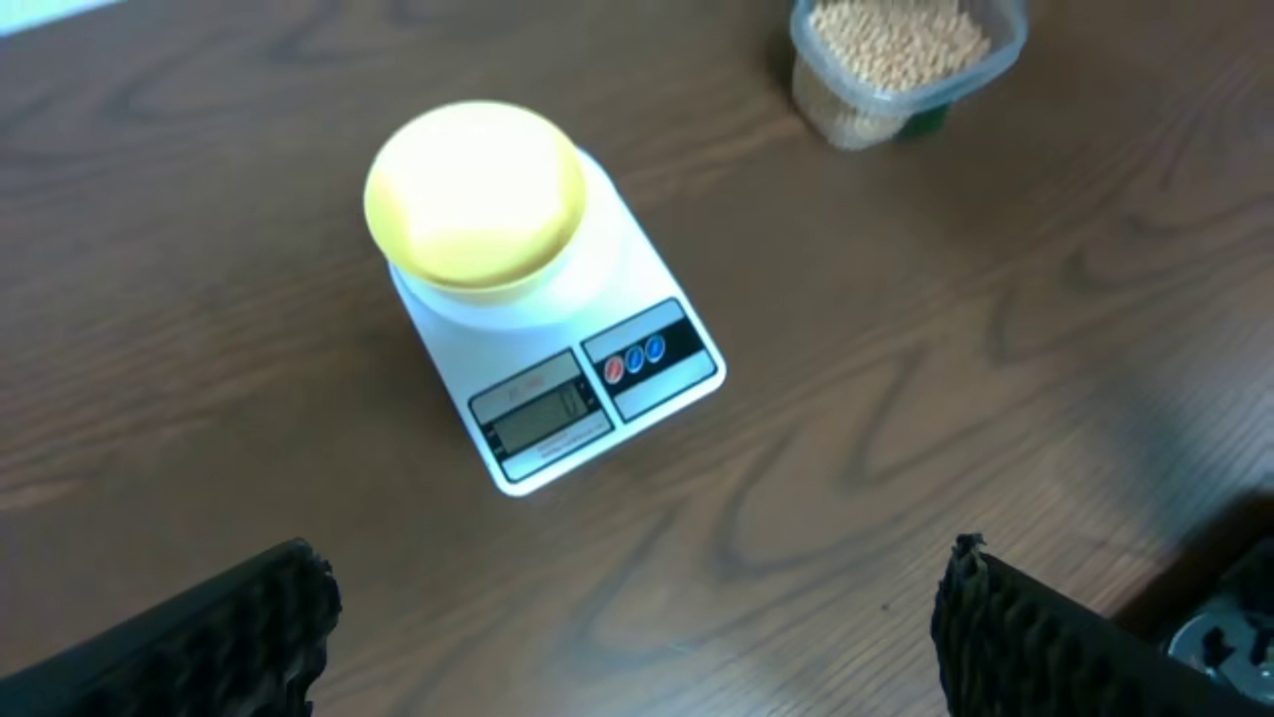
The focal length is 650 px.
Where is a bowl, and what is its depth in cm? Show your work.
Pixel: (474, 196)
Opposite edges: (381, 149), (568, 243)
Size in the image = √((568 − 381)² + (243 − 149)²) = 209 px
True size ≈ 11.3 cm
Distance = focal length × true size ÷ size in the image = 650 × 11.3 ÷ 209 = 35.1 cm
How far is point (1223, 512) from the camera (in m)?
0.403
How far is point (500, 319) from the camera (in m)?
0.369
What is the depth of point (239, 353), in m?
0.385
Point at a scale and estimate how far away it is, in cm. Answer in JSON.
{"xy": [598, 379], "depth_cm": 38.0}
